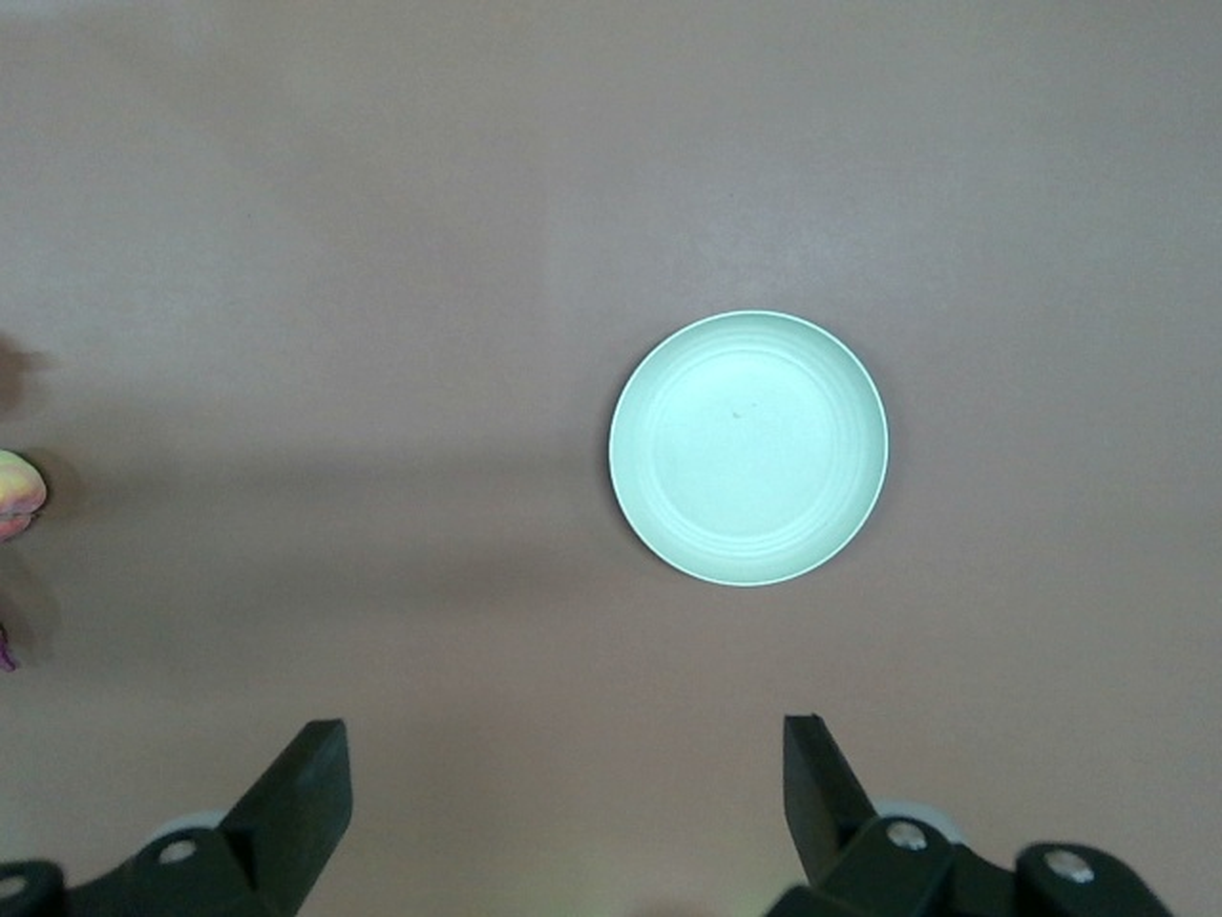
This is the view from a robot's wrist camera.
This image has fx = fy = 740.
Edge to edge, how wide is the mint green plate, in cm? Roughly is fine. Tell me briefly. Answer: Maybe 22 cm.
